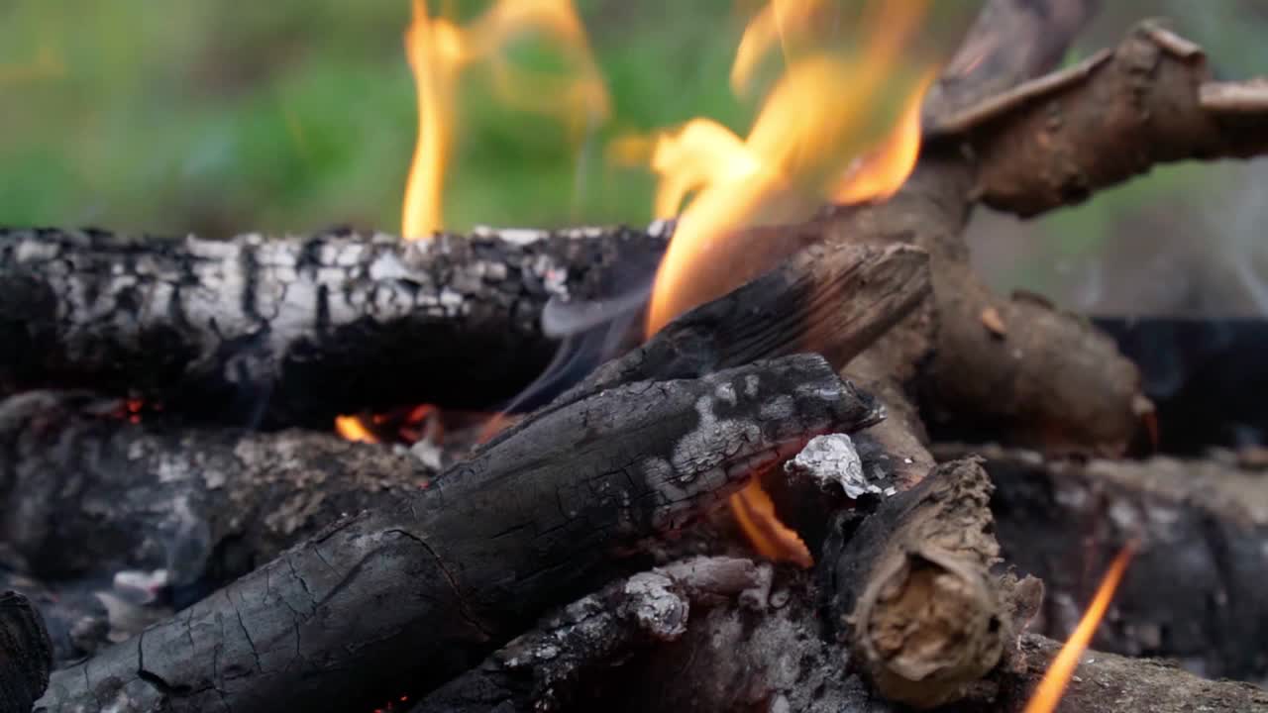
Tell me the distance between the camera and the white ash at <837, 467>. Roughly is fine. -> 63 centimetres
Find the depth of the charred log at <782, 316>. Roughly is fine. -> 69 centimetres
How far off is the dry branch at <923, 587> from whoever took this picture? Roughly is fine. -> 53 centimetres
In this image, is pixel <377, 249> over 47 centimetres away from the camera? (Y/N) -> Y
